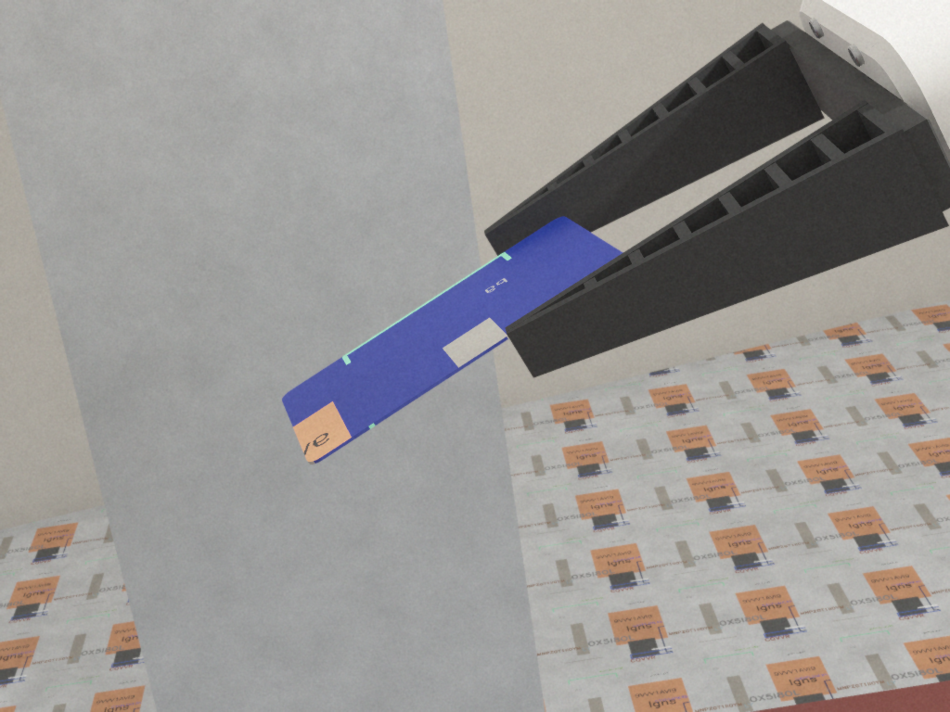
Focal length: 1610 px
pixel x=636, y=294 camera distance: 0.337m
line length the card seen at x=439, y=337 to pixel x=505, y=325: 0.023m
measured distance pixel x=354, y=40 to pixel x=636, y=294: 1.305m
